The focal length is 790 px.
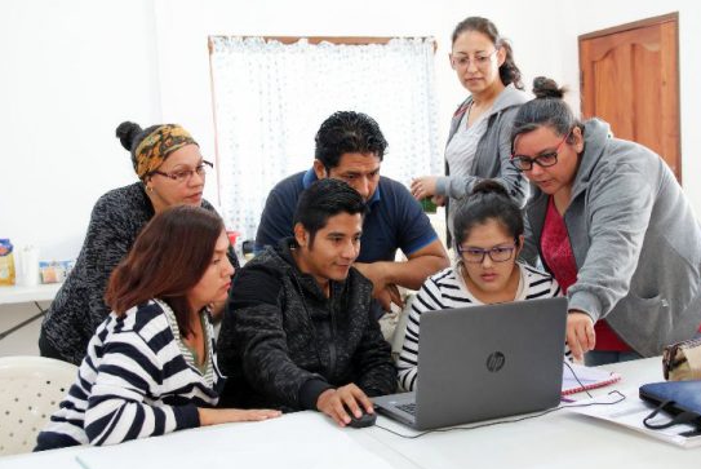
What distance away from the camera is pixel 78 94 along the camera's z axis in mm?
4504

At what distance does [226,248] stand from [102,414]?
434mm

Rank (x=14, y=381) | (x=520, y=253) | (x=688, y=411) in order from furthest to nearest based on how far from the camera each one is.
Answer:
(x=520, y=253) > (x=14, y=381) > (x=688, y=411)

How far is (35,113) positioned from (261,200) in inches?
54.9

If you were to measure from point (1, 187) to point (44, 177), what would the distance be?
8.8 inches

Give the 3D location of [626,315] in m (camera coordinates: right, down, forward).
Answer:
(0.67, 0.20, 1.92)

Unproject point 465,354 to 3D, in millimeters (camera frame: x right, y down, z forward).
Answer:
(206, 215, 1425)

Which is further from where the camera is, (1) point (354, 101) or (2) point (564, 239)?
(1) point (354, 101)

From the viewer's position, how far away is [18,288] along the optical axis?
401cm

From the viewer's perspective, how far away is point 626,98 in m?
5.13

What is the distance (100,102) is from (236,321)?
310 cm

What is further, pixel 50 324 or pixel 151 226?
pixel 50 324

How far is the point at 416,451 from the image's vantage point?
4.49 feet

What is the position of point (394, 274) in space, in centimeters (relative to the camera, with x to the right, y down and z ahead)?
(12, 11, 216)

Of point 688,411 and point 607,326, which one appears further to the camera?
point 607,326

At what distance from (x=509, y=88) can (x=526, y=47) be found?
328 centimetres

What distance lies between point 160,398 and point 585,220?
1.05m

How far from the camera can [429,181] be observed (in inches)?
98.2

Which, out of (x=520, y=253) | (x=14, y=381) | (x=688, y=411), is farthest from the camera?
(x=520, y=253)

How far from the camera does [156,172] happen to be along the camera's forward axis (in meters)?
1.95

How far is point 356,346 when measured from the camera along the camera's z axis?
1934mm

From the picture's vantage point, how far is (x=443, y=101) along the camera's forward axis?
17.6 ft

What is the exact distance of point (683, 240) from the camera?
1.89 meters
